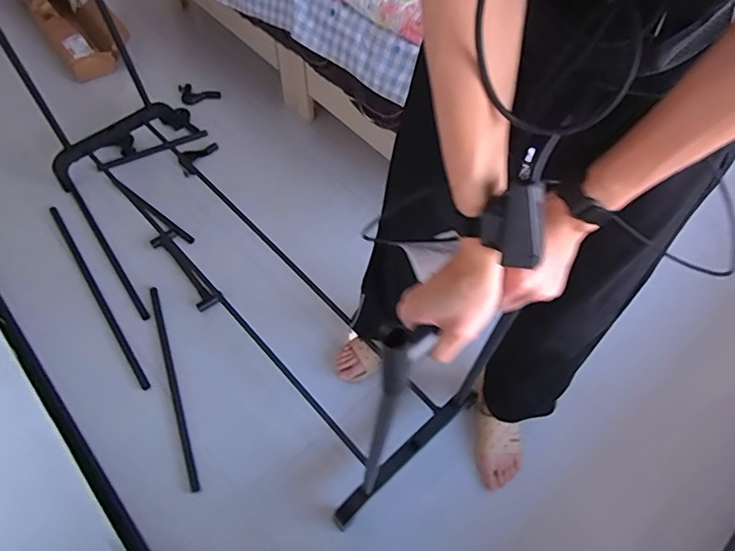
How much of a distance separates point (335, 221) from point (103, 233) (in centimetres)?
77.4

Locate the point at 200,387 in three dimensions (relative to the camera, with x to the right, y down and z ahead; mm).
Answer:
(-437, 293, 1307)

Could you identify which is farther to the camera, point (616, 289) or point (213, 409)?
point (213, 409)

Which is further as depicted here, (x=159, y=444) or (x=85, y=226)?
(x=85, y=226)

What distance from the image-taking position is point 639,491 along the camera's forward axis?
163.7 centimetres

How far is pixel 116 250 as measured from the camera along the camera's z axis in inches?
57.90

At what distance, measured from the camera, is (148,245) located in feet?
4.87

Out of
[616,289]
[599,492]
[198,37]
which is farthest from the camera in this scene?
[198,37]

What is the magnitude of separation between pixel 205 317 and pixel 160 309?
0.13 meters

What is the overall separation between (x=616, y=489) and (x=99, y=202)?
6.299ft

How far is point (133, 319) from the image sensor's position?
1.37 meters

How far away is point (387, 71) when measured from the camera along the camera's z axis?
1260mm

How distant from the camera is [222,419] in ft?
4.17

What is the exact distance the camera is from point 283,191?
1.80 m

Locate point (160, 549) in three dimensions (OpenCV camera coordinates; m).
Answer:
(-0.448, 0.591, 1.076)

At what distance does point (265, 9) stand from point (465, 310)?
1.38 meters

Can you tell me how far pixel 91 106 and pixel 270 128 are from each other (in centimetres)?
76.5

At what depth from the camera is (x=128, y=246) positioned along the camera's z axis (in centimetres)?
148.1

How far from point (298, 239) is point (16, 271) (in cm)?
86.4

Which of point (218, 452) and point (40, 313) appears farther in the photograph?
point (40, 313)

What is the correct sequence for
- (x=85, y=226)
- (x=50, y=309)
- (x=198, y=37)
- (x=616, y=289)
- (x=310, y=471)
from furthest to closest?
1. (x=198, y=37)
2. (x=85, y=226)
3. (x=50, y=309)
4. (x=310, y=471)
5. (x=616, y=289)

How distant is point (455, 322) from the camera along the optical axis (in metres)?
0.44

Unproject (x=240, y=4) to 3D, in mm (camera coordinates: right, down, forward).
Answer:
(-395, -840, 1547)
